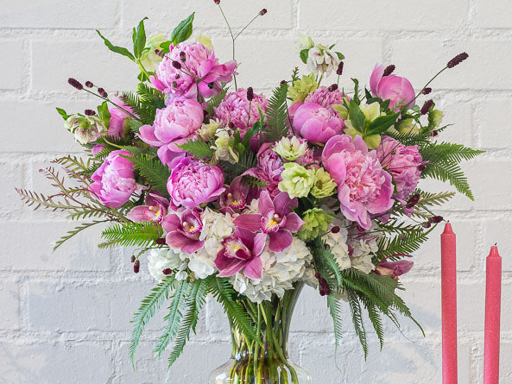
Q: what is distance of the pink taper candle at [450, 328] to the camera
[1] 5.2 ft [2] 1.6 ft [3] 9.3 ft [4] 2.9 ft
A: 1
Q: How far from the camera would you say the clear glass vase is?
[1] 8.6 ft [2] 5.2 ft
A: 2
Q: quick q: the flower arrangement under 10 ft from the cam?
[1] Yes [2] No
A: 1
Q: How far does the camera sit from point [85, 359]?
[1] 10.9 ft [2] 6.3 ft
A: 2
Q: How far back from the lens is point [377, 251]?
[1] 1.6 ft [2] 2.9 ft [3] 5.2 ft
A: 3
Q: Is it point [126, 273] or point [260, 374] that's closer to the camera?
[1] point [126, 273] [2] point [260, 374]
A: 2
